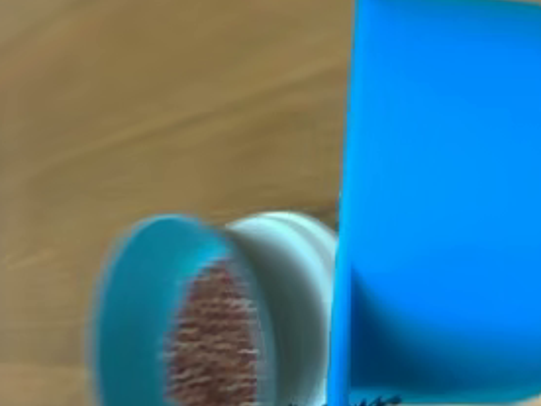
Operator: Depth estimate for the surface at (265, 365), please. In mm, please. Leave out the unit.
Robot: 317
Operator: What's the distance to the surface at (179, 253) from the camera position in mm? Leave out the unit.
Robot: 432
Operator: Answer this for the image: the surface at (244, 126) closer to the camera than the surface at (89, 212)?
Robot: yes
Operator: If you stretched a string from the surface at (179, 253) straight to the surface at (255, 342), how long would it be in mm? Leave out the unit.
Robot: 81
